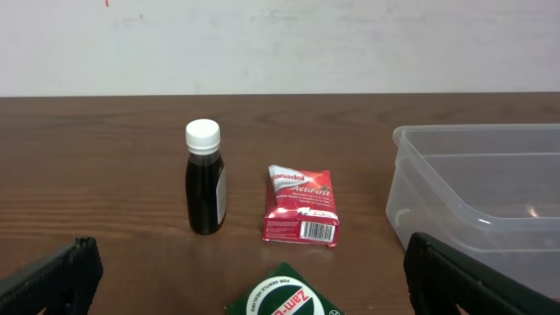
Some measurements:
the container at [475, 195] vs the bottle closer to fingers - the bottle
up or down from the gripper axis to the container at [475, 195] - down
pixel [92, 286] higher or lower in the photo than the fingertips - lower
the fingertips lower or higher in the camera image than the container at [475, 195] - lower
